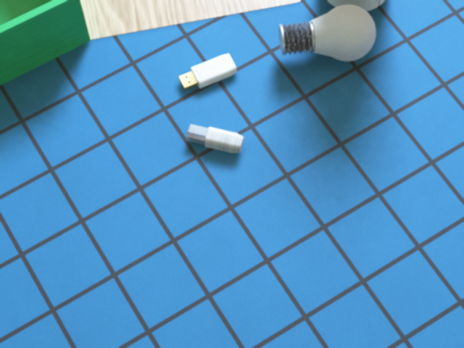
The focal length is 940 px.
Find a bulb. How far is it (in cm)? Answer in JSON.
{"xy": [331, 34], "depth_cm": 74.1}
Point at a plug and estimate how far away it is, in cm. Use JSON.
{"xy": [209, 72], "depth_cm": 75.9}
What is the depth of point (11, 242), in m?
0.708
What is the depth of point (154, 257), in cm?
70.2
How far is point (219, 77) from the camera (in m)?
0.760
